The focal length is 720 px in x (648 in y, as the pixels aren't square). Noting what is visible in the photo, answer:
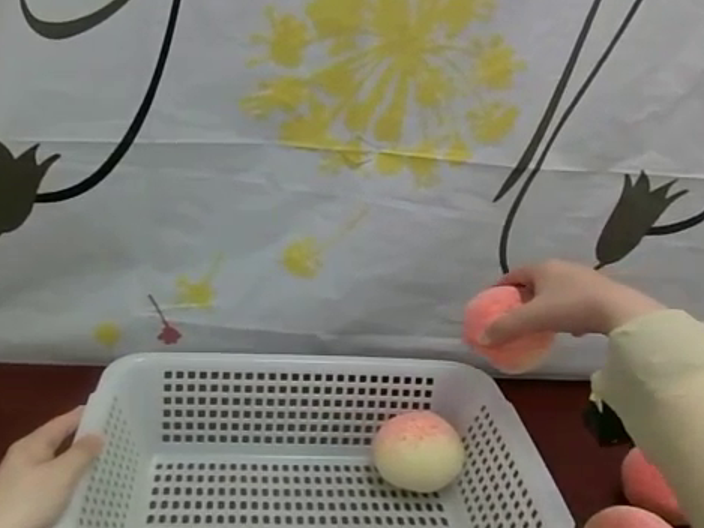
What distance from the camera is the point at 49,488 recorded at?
1.511ft

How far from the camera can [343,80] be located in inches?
24.66

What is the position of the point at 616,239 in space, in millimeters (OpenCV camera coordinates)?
(262, -29, 738)

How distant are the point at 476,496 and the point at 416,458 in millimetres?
59

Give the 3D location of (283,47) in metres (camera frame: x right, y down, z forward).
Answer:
(-0.060, -0.207, 0.604)

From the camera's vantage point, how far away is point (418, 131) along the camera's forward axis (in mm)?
664

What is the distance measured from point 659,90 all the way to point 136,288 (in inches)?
21.01

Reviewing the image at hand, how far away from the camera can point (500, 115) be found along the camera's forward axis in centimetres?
65.5

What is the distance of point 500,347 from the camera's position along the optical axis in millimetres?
587

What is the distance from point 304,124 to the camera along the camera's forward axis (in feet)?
2.130

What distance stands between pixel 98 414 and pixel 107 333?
0.618 feet

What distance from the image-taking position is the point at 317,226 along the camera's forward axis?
70.4 centimetres

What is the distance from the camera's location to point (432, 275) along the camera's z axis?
0.726m

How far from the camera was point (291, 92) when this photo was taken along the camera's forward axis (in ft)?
2.074

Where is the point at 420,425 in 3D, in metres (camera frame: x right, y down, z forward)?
(0.057, 0.153, 0.627)
